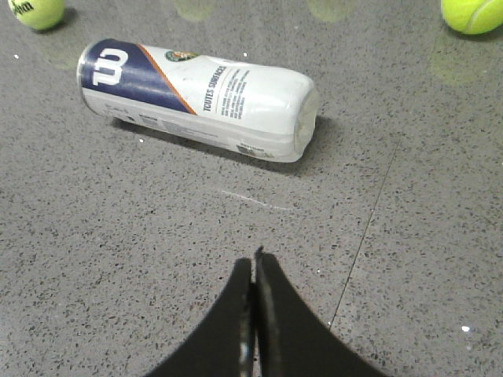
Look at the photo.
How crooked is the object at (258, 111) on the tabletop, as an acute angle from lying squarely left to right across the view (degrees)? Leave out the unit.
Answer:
23
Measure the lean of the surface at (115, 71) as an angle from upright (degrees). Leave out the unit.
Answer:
56
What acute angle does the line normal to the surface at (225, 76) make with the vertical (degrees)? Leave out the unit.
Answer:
7
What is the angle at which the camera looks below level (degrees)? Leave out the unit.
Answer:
52
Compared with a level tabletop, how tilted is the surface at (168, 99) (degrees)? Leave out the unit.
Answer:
55
